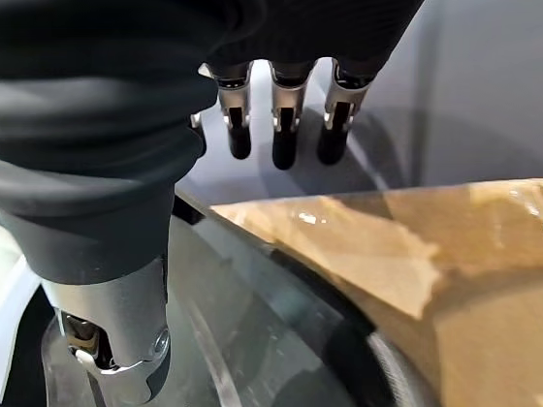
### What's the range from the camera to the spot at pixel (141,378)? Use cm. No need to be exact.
9

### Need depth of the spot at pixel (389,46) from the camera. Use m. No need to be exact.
0.09

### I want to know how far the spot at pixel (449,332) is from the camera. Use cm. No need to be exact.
10

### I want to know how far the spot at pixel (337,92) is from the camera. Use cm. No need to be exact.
12

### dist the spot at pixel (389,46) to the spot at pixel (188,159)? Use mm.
66

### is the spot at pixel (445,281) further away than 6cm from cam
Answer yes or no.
yes

